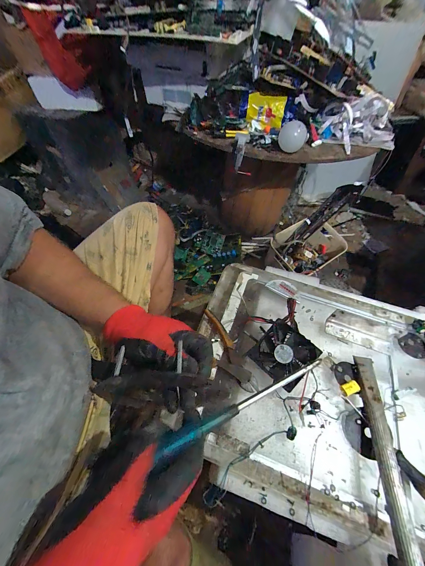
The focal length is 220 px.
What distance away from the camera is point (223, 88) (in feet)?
1.875

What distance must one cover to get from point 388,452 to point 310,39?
109.5 centimetres

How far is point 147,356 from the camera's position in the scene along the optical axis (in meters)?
0.273

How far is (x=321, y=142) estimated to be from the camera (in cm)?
60.4

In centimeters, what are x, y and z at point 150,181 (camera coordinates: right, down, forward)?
(-36.7, -60.4, 132.4)

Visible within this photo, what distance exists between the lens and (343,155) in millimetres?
581

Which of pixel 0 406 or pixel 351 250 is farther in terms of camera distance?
pixel 351 250

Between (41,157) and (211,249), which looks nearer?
(211,249)

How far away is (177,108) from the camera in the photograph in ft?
2.245

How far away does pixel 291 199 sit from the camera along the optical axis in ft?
3.900

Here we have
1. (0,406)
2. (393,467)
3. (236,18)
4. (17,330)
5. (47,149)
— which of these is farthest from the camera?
(47,149)

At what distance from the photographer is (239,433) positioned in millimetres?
364

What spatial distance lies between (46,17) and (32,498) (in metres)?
1.120

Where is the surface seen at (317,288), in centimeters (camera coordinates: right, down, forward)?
(25.6, 1.4, 54.3)

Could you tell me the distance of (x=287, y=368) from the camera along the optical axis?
0.398m

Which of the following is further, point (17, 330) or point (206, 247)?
point (206, 247)

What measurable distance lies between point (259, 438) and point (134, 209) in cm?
47.9

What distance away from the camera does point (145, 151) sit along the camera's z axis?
1276 mm

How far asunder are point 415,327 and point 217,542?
63.7 cm

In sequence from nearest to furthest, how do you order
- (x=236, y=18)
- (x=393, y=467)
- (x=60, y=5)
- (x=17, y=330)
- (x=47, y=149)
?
(x=17, y=330) < (x=393, y=467) < (x=236, y=18) < (x=60, y=5) < (x=47, y=149)

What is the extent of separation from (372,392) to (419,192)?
1.635m

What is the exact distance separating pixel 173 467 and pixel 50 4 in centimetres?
110.1

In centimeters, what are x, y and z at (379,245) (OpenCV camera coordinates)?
(82.3, -18.7, 109.6)
